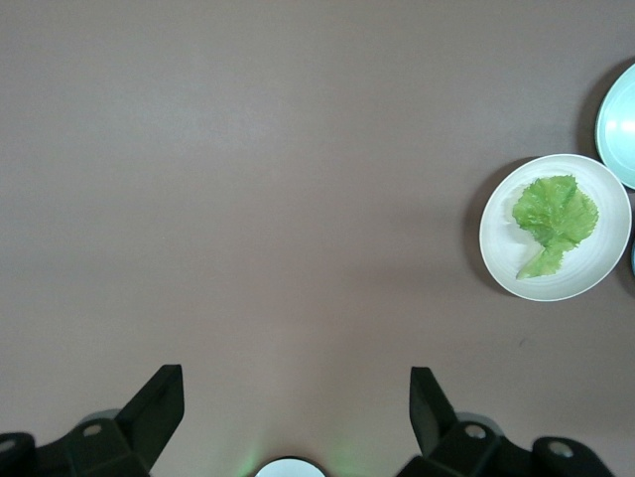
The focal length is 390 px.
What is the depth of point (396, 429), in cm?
68.9
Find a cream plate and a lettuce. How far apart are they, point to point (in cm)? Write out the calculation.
Cream plate: at (508, 245), depth ≈ 60.3 cm
Lettuce: at (554, 211), depth ≈ 57.5 cm
Difference in the image plane ≈ 7.7 cm
Depth difference = 60.3 - 57.5 = 2.8 cm
Distance = √(difference in the image plane² + depth difference²) = √(7.7² + 2.8²) = 8.2 cm
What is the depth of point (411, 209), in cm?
60.5
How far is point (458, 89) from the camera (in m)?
0.567
